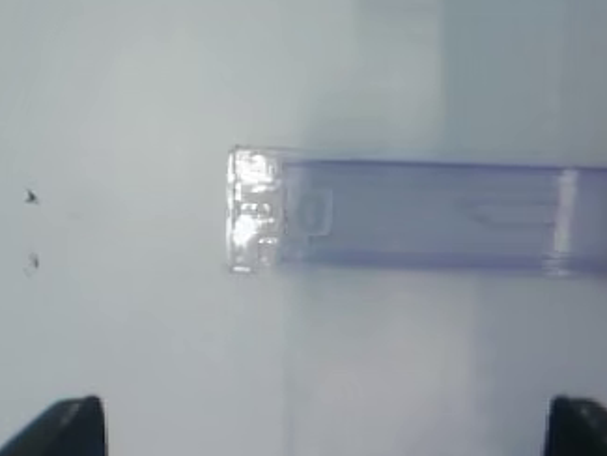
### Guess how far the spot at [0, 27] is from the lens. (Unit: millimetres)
281 millimetres

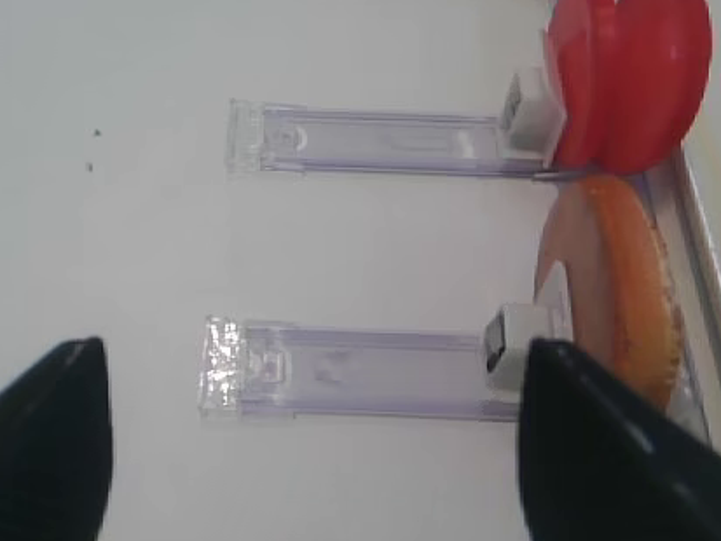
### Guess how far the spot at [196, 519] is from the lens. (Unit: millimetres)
308 millimetres

